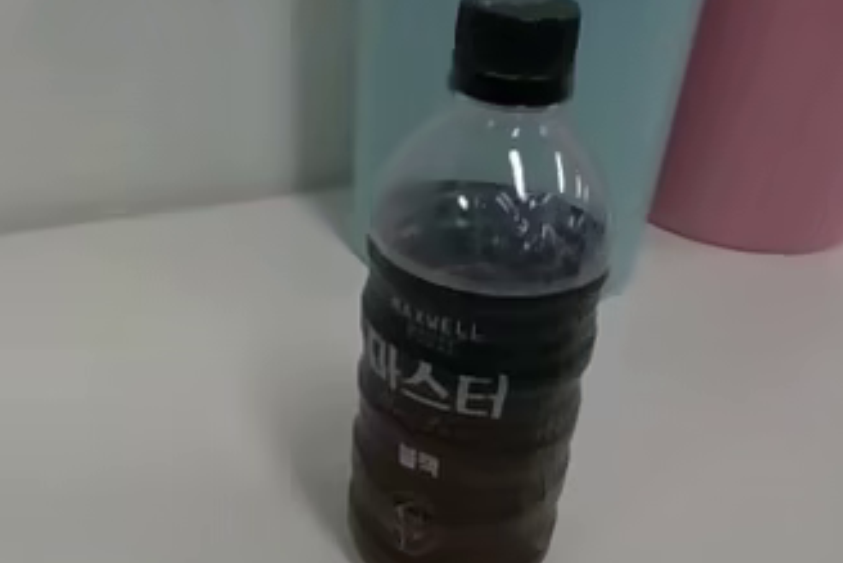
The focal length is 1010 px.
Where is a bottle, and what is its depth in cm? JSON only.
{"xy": [489, 255], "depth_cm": 25.4}
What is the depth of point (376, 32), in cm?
43.3
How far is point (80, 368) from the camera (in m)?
0.418
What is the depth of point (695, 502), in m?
0.372
